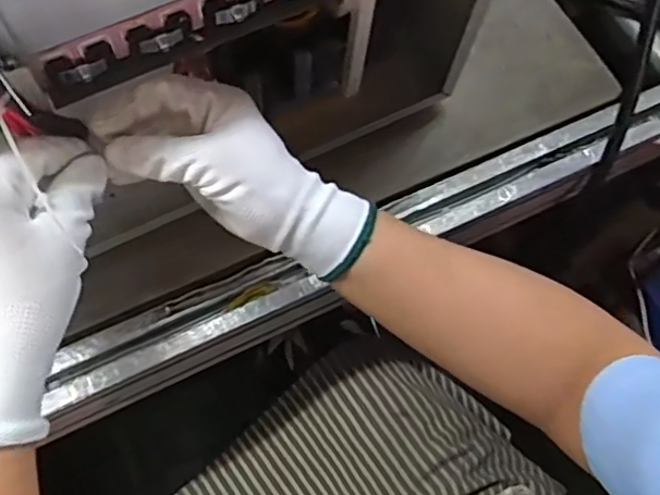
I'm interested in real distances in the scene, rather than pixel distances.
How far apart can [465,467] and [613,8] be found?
1.475ft

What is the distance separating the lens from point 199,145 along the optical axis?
1.118 ft

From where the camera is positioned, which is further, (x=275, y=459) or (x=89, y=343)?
(x=275, y=459)

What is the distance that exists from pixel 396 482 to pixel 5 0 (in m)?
0.480

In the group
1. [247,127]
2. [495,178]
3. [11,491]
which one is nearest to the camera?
[11,491]

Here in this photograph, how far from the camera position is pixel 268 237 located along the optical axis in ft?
1.241

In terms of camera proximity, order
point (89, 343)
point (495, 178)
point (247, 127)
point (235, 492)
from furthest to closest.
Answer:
point (235, 492) > point (495, 178) > point (89, 343) > point (247, 127)

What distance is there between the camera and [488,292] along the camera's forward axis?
0.386 meters

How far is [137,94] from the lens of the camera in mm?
348

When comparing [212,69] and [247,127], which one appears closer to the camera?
[247,127]

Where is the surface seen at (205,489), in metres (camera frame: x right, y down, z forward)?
(-0.121, 0.231, 0.629)

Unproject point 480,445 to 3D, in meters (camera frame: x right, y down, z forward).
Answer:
(0.136, 0.179, 0.599)

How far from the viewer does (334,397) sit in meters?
0.621

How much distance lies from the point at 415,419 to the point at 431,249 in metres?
0.266

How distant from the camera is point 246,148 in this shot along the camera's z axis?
0.351 meters

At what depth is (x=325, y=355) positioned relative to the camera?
63.7 cm

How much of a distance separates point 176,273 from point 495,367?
0.247 metres

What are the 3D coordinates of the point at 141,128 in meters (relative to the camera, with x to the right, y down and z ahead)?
(-0.110, -0.069, 0.368)

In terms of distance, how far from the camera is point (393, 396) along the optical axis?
0.614 metres

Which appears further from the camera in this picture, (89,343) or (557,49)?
(557,49)

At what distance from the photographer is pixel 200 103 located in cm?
35.5

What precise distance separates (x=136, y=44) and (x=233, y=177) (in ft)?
0.310

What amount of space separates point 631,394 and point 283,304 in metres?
0.234
